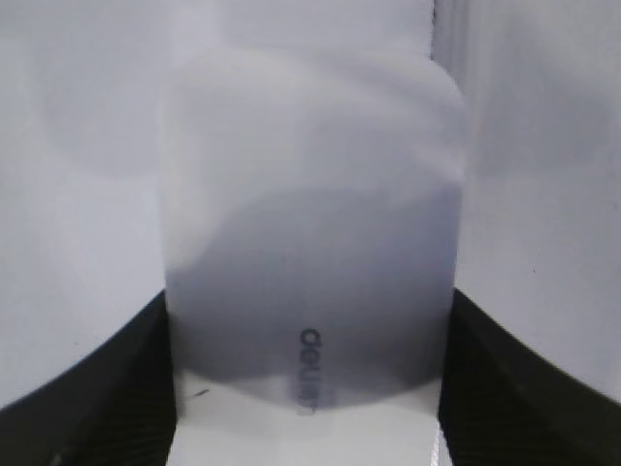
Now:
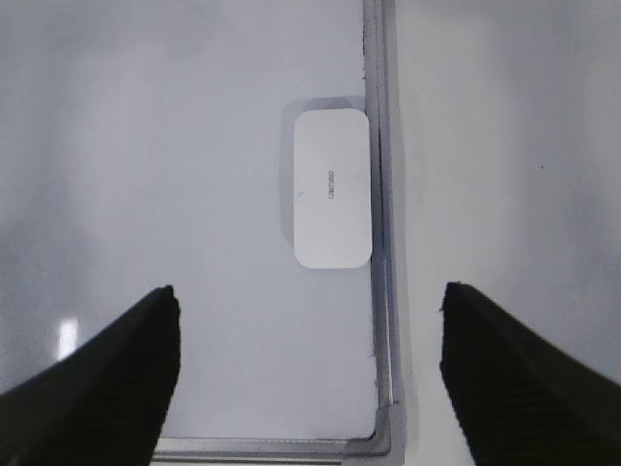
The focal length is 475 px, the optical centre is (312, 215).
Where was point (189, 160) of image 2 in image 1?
[158, 145]
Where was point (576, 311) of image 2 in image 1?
out of view
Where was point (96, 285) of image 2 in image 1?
out of view
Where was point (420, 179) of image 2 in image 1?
[483, 208]
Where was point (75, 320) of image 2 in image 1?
out of view
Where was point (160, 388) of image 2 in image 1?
on the gripper
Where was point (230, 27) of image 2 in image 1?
out of view
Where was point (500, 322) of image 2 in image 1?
on the gripper
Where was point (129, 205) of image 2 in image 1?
[51, 208]
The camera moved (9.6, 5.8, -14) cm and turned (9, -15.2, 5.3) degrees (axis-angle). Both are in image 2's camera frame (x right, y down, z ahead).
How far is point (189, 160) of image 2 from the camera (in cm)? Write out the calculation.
Same point in image 1: (158, 145)
Lens distortion: small
Without the rotation = (158, 145) rotated by (-9, 15.2, -5.3) degrees = (288, 230)
Shift in x = 288 - 189 = 99 px
Pixels from centre = 288 - 312 = -24 px
Depth = (focal length · move right - pixels from centre · move ahead) / shift = (475 · 9.6 - (-24) · (-14)) / 99 = (4560 - 336) / 99 = 4224 / 99 = 42.7 cm
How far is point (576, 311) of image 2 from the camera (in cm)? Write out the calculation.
Same point in image 1: out of view, so can't triangulate
Depth by eye ≈ 37.8 cm
